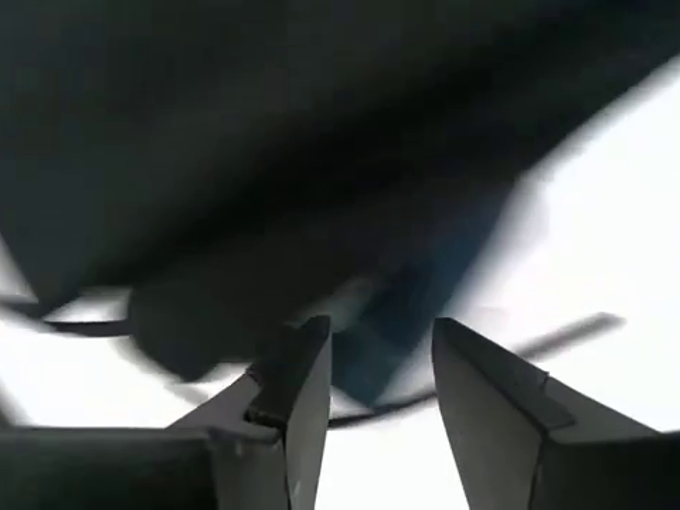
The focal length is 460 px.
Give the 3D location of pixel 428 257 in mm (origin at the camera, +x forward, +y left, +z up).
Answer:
(192, -37, -1)

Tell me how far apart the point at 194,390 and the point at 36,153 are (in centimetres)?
13.7

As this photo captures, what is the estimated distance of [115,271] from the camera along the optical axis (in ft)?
0.702

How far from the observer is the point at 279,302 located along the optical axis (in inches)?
8.06

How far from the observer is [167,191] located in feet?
0.642

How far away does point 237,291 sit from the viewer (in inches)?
8.22

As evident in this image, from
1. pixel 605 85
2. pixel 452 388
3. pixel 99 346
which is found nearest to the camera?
pixel 452 388

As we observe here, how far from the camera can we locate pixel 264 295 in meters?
0.206

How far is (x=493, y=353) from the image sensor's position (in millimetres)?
83

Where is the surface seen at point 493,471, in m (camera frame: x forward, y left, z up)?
(0.073, -0.024, -0.034)

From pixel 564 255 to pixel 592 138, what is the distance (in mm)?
52

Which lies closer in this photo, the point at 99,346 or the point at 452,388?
the point at 452,388

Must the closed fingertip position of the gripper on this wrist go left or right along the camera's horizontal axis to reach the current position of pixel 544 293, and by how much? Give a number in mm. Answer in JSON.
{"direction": "right", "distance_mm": 77}

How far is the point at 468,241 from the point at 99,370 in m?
0.215

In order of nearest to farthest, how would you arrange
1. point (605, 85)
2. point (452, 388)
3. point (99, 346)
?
point (452, 388) → point (605, 85) → point (99, 346)

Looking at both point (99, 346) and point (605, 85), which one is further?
point (99, 346)

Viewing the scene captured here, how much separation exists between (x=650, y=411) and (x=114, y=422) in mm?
256

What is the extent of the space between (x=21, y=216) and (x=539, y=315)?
0.242m

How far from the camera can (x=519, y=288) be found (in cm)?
19.4

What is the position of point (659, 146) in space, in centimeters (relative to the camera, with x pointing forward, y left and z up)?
(18.7, -13.0, 4.4)

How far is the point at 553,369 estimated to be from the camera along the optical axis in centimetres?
18.5

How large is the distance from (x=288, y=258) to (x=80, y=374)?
158 millimetres

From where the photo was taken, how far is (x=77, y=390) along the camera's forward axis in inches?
10.30

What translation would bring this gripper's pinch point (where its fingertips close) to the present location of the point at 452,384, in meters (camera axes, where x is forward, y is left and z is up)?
(-0.020, -0.013, -0.006)

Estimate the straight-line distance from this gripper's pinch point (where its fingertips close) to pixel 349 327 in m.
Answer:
0.090

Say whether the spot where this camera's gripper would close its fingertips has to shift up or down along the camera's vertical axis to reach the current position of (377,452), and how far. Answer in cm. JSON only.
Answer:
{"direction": "down", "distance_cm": 6.9}
